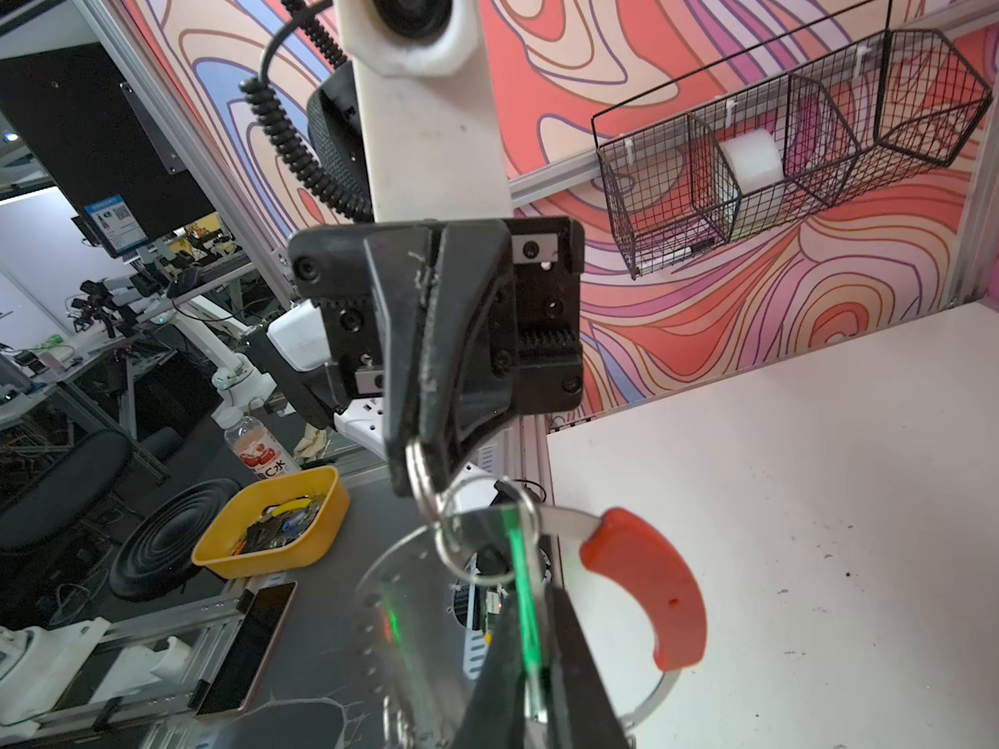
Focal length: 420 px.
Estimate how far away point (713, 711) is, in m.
0.392
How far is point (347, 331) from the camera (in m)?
0.164
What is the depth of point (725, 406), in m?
0.669
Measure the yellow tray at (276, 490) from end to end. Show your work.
Actual size ≈ 25.8 cm
Edge pixels: (197, 543), (348, 508)
Size in the image = sqrt((348 - 197)^2 + (543 - 508)^2) = 155 px
